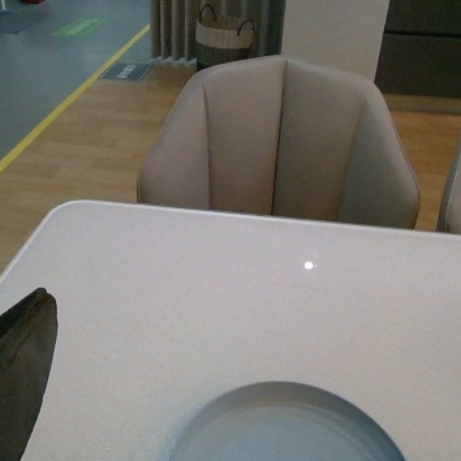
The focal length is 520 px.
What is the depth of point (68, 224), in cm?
79.8
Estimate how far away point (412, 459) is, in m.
0.454
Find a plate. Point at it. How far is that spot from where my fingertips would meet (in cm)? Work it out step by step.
Where the fingertips would meet: at (265, 310), depth ≈ 10.2 cm
Plate: at (285, 455), depth ≈ 45.4 cm
Forward = object depth − fingertip depth = 45.4 − 10.2 = 35.2 cm
Right of the fingertips ≈ 4.9 cm
Down from the fingertips ≈ 20.2 cm
Total distance = √(forward² + right² + down²) = √(35.2² + 4.9² + 20.2²) = 40.9 cm
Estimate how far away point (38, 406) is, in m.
0.093
